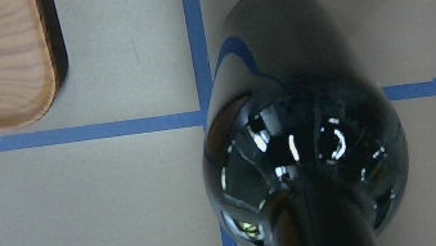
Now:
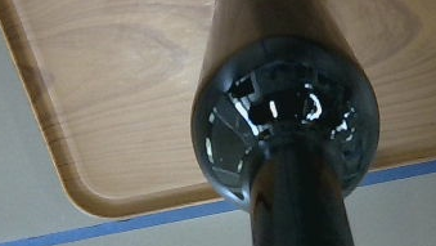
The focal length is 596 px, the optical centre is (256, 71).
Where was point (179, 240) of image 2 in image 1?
out of view
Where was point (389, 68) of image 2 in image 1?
out of view
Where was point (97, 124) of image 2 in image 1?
out of view
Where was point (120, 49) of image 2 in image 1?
out of view
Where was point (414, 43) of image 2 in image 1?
out of view
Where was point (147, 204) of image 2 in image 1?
out of view
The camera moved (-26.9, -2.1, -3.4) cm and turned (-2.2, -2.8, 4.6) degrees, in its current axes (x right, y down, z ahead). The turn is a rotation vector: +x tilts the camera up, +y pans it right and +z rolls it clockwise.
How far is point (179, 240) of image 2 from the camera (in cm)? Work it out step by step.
Match in image 1: out of view, so can't triangulate
Depth by eye ~ 43.5 cm
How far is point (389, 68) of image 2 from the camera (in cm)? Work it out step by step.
Match in image 1: out of view, so can't triangulate
Depth by eye ~ 38.4 cm
